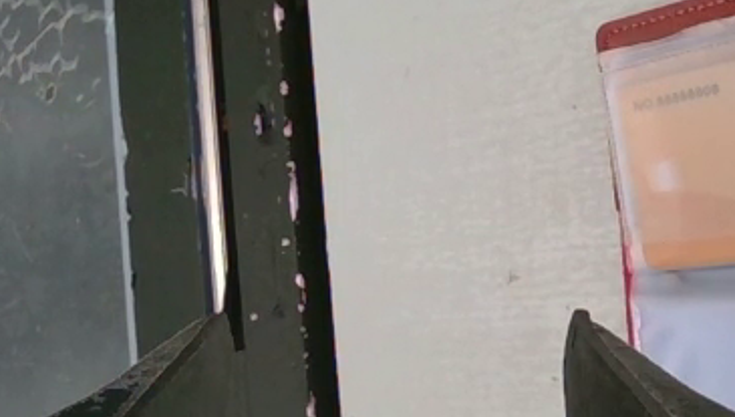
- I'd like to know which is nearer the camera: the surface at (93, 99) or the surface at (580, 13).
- The closer one is the surface at (580, 13).
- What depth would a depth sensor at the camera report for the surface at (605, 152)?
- The depth is 272 mm.
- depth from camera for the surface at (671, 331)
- It's about 248 mm away.
